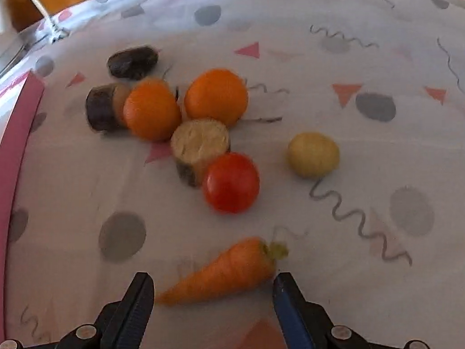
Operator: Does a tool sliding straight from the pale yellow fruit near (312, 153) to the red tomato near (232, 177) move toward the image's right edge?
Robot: no
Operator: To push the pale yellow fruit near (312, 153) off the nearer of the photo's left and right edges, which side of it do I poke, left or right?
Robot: left
